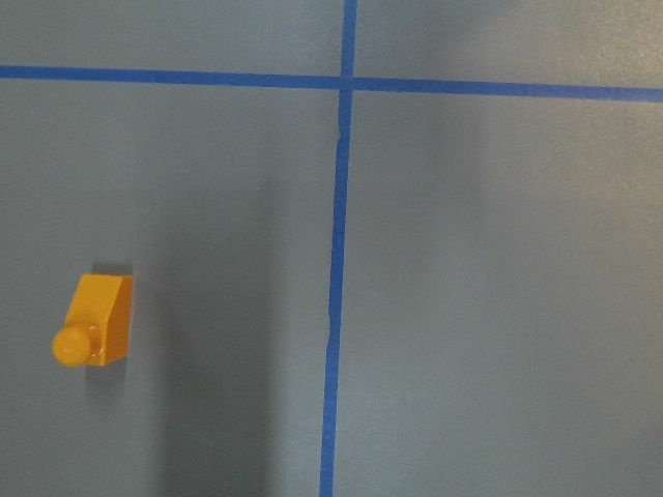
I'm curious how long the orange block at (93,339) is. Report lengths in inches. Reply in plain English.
The longest measurement of the orange block at (93,339) is around 2.6 in.
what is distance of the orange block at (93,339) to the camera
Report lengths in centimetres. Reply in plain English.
From the lens, the orange block at (93,339) is about 33.4 cm away.
